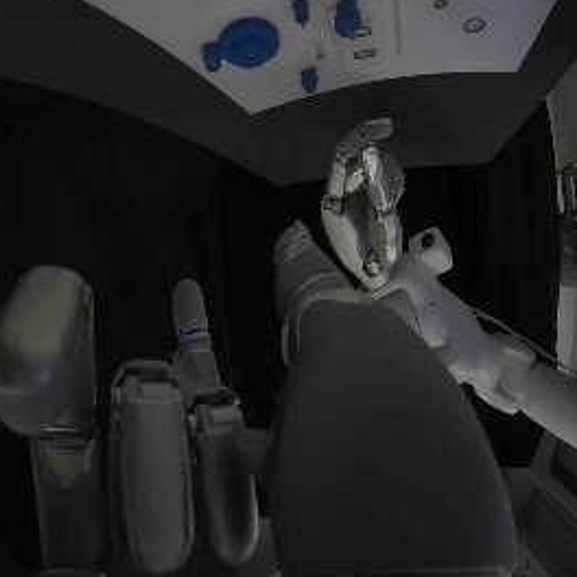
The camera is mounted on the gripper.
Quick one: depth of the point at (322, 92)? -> 41.5 centimetres.
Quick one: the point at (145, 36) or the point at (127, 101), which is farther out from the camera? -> The point at (127, 101).
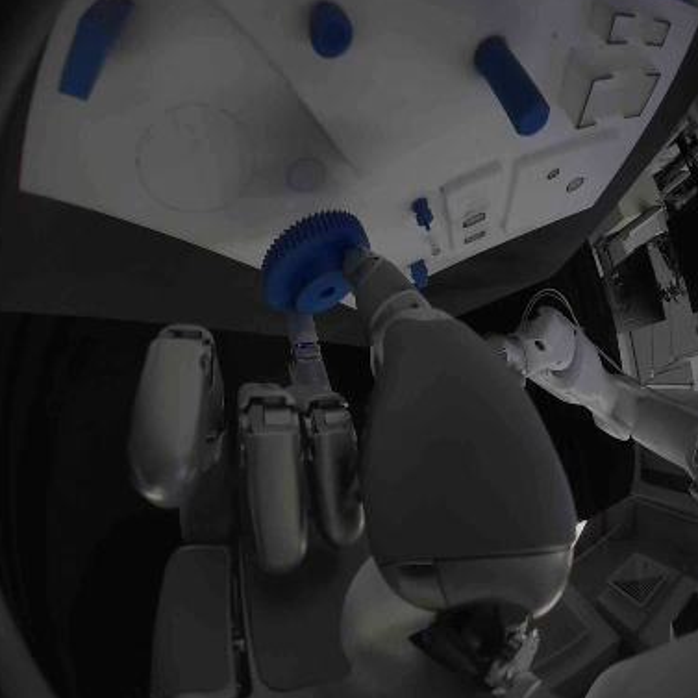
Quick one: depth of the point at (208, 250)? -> 17.0 centimetres.
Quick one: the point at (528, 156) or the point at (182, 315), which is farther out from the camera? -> The point at (182, 315).
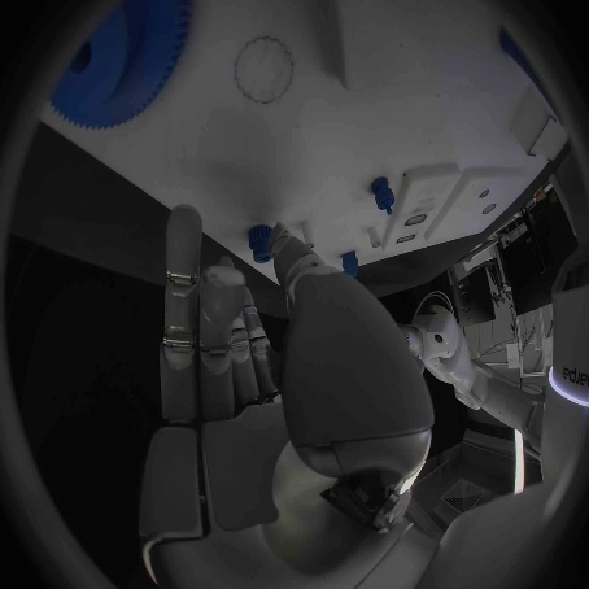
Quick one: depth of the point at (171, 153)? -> 6.5 centimetres.
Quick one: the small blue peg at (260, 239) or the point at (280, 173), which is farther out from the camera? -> The small blue peg at (260, 239).
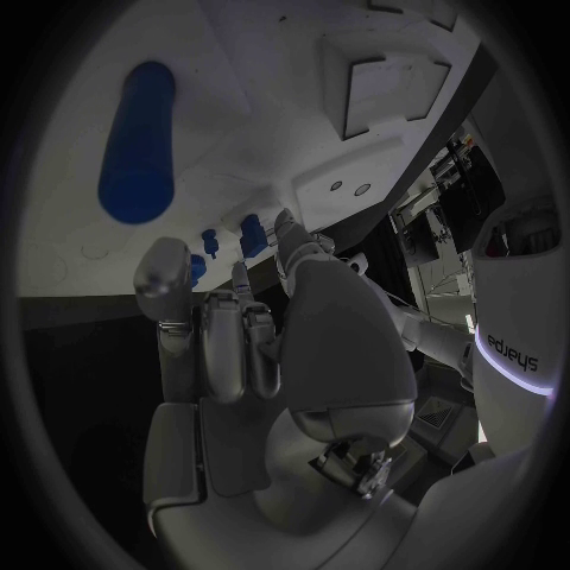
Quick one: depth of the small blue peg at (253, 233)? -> 13.0 centimetres.
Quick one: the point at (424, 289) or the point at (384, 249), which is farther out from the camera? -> The point at (424, 289).
